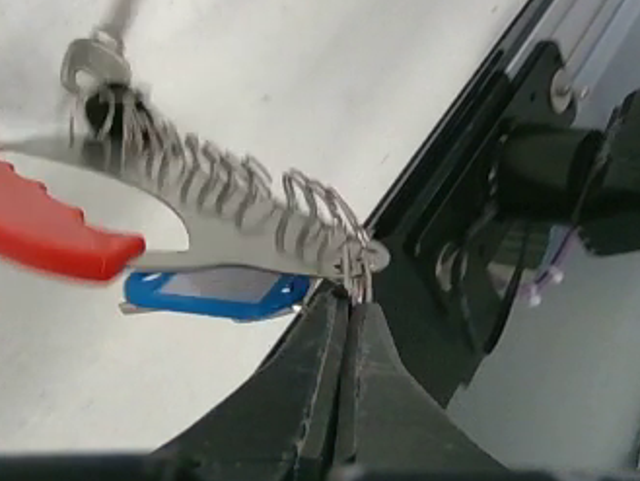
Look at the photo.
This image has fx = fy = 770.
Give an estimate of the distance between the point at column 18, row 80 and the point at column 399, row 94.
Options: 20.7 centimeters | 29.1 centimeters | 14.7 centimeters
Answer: 20.7 centimeters
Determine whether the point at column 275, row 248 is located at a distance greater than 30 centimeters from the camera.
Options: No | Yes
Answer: No
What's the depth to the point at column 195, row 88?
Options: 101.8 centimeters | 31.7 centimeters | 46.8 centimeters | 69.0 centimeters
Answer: 31.7 centimeters
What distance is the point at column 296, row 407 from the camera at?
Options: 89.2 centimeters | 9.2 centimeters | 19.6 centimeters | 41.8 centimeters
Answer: 9.2 centimeters
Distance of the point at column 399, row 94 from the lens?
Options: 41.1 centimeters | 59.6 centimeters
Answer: 41.1 centimeters
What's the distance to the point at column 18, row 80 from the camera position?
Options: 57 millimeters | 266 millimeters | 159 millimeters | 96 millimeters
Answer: 266 millimeters
